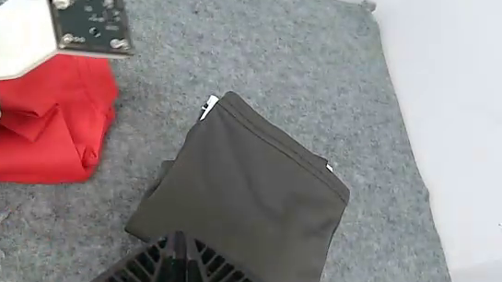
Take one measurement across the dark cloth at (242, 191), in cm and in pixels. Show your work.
True size ~ 15.4 cm
Edges: (175, 160), (333, 233)
Size in pixels = sqrt((333 - 175)**2 + (233 - 160)**2) = 174 px
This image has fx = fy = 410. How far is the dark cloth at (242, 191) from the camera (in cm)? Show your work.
Distance = focal length * true size / size in pixels = 410 * 15.4 / 174 = 36.3 cm
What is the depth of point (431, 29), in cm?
55.1
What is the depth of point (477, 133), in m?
0.485
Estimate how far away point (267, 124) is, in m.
0.388
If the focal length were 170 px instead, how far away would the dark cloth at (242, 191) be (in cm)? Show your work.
Distance = focal length * true size / size in pixels = 170 * 15.4 / 174 = 15.0 cm
